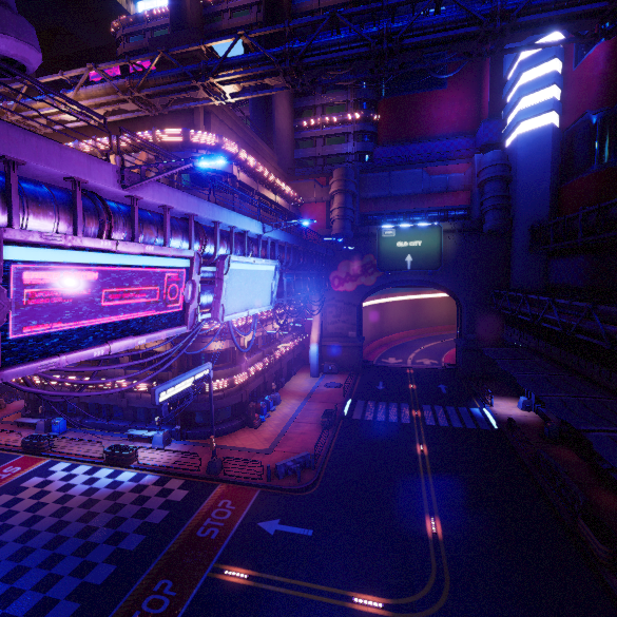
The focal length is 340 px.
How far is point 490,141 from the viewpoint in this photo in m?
42.7

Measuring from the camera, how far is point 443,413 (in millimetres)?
30800

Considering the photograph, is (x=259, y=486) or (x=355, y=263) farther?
(x=355, y=263)

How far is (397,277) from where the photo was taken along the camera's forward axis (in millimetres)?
42335

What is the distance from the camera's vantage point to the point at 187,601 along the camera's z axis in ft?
43.9

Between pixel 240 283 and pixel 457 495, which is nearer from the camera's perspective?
pixel 240 283

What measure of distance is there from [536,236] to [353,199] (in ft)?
66.2

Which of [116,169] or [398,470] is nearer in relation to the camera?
[116,169]

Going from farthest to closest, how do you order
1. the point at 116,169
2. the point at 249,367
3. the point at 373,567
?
the point at 249,367
the point at 373,567
the point at 116,169

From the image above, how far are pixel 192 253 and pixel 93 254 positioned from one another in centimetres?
405

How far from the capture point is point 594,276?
93.9 ft

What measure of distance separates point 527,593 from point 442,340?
54954 mm

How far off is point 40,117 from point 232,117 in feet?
48.0

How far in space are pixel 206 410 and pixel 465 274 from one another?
32480 millimetres

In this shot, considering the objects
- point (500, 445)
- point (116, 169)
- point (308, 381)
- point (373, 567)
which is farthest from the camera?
point (308, 381)

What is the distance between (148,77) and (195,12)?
157 ft

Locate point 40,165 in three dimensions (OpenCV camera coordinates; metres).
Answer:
(-5.95, -3.18, 7.49)

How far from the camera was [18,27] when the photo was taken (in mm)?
6594

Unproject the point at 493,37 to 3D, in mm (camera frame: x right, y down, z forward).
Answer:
(9127, -13403, 16722)

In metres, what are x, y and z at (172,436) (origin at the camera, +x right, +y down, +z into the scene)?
(-10.76, 10.09, 26.66)

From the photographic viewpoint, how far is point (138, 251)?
968cm

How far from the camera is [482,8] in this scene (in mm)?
15447

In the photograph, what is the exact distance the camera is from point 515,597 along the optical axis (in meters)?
13.2
